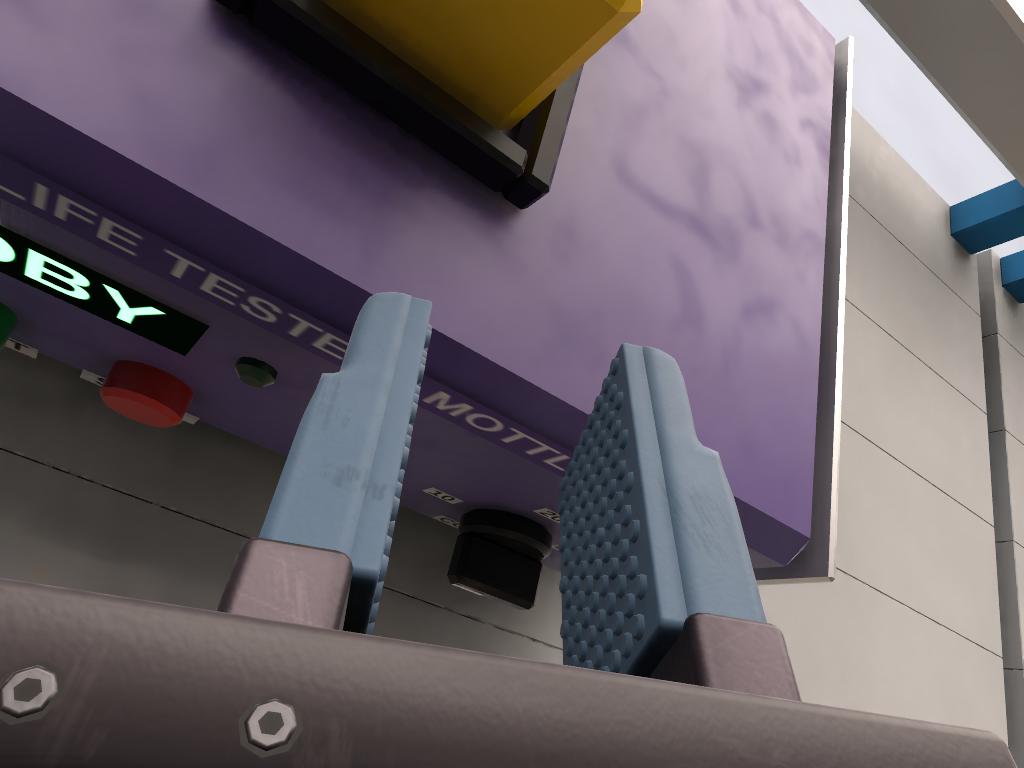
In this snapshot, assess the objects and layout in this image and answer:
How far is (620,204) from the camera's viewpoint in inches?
8.20

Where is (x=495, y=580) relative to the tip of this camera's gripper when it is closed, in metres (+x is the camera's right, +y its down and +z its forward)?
(-0.004, 0.059, 0.105)

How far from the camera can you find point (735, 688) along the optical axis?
0.076 m

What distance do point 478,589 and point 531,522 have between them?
2.7 cm

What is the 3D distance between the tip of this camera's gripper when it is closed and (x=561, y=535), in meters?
0.027

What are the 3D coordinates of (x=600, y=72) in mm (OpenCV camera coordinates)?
(26, -91, 218)

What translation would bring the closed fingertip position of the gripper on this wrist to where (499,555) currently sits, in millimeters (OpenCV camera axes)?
(-2, 52, 108)

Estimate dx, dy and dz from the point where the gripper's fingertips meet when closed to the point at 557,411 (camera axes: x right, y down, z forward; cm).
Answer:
(1.3, 0.3, 4.7)

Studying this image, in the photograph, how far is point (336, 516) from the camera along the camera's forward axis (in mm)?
81

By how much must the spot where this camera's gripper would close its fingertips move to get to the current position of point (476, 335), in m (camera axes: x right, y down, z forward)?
(-0.006, -0.014, 0.036)

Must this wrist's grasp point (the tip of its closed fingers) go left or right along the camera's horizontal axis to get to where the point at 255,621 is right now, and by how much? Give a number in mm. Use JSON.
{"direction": "left", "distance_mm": 20}

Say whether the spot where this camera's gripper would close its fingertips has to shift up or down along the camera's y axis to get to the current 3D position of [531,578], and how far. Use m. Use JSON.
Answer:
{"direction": "down", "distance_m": 0.060}

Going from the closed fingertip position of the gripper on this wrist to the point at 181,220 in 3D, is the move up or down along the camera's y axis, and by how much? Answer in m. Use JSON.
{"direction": "up", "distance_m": 0.034}

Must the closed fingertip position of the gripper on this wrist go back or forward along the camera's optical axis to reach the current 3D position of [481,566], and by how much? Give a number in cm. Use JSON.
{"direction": "forward", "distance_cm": 10.3}

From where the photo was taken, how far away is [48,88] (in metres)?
0.127

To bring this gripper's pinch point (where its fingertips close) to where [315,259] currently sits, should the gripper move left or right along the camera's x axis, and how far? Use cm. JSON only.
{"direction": "left", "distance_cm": 3.8}

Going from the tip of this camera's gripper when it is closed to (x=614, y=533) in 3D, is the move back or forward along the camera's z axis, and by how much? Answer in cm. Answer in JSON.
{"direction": "back", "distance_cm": 2.9}

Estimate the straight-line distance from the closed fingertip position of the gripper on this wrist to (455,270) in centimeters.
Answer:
4.9

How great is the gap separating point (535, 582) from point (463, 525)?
0.031 m

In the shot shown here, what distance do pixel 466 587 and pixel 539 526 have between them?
30mm
